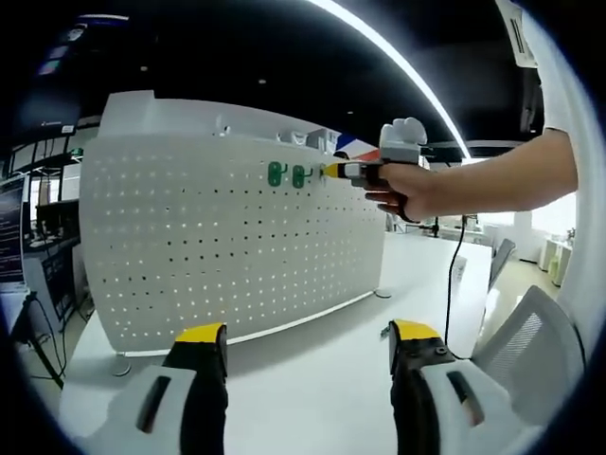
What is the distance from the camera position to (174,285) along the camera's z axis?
10.23 inches

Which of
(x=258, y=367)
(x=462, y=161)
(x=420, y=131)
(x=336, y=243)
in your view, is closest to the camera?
(x=420, y=131)

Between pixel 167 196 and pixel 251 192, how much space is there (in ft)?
0.46

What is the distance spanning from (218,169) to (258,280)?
0.671 ft

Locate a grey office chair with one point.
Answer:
(530,341)

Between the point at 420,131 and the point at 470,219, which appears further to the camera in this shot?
the point at 470,219

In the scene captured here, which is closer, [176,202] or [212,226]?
[176,202]

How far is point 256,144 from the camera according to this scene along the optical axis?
1.022 ft

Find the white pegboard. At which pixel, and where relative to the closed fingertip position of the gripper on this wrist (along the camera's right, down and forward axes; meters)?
(227,237), offset (-0.124, -0.041, 0.183)

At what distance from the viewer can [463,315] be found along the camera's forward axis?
15.13 inches

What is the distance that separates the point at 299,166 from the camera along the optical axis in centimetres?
36.9

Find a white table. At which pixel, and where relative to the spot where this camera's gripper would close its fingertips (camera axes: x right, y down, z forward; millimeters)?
(313,379), offset (15, 182, 128)

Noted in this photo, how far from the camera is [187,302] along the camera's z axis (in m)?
0.27

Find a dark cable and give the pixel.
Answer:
(450,282)

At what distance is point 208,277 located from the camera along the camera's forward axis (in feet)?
0.97

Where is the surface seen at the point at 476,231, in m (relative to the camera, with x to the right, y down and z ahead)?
(2.991, 0.005, 2.561)

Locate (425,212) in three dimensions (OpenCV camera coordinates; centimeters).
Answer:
(16.6, -2.6, 24.1)

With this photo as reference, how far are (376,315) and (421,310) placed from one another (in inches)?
5.45

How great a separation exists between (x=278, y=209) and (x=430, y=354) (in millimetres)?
324

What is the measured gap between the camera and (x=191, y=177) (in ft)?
0.85

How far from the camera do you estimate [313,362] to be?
29.4 cm
